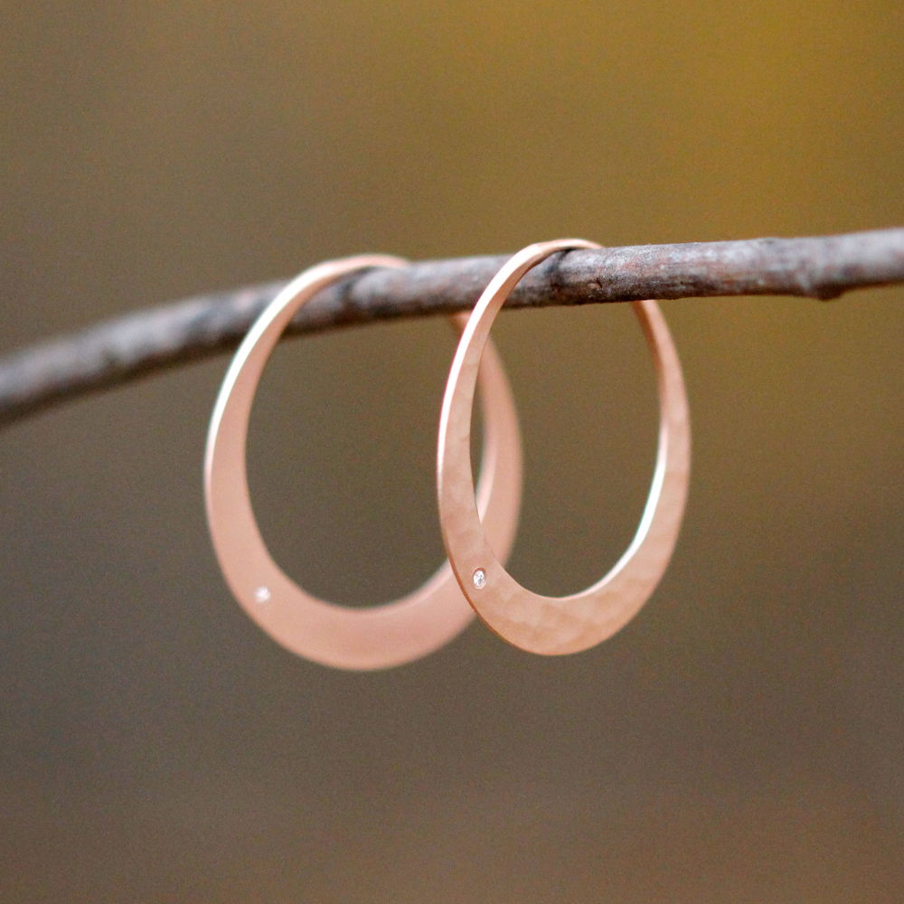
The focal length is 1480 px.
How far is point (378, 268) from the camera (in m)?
0.134
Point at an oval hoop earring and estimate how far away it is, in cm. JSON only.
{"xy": [269, 580], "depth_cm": 12.9}
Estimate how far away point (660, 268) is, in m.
0.107
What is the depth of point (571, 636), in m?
0.115
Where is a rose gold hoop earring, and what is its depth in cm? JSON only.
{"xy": [469, 535], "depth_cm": 10.8}
